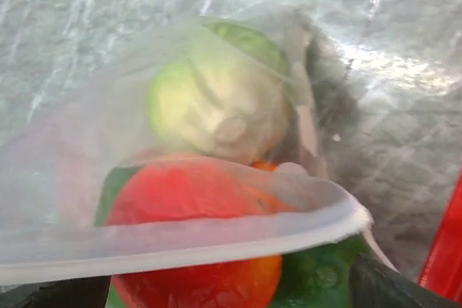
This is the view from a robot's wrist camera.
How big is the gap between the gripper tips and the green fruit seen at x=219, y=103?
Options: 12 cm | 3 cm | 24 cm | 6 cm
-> 12 cm
